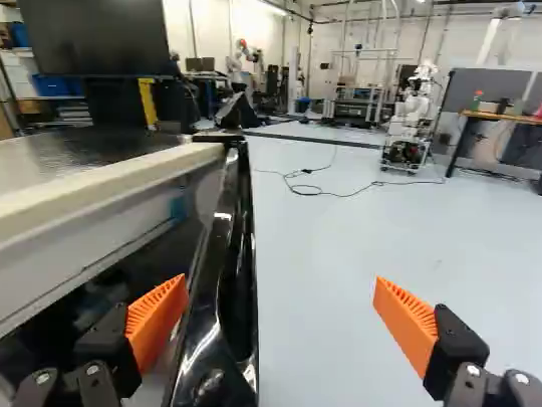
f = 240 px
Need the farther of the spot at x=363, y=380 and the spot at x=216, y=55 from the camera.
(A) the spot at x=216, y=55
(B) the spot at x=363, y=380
A
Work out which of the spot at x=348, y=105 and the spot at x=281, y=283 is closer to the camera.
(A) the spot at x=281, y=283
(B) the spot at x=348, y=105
A
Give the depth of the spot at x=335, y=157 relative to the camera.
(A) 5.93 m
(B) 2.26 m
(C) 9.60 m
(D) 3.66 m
D
